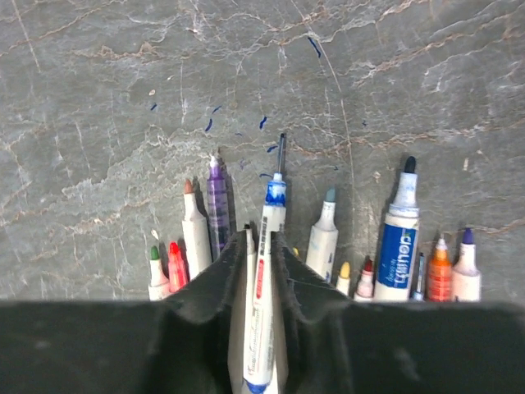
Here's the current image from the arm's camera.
do i go right to grab the blue cap @ x=468, y=231? yes
Along the direction of approach, how far does the blue cap @ x=468, y=231 lie ahead of the tips? Depth-wise, along the approach, the blue cap @ x=468, y=231 lies in front of the fingers by 8 millimeters.
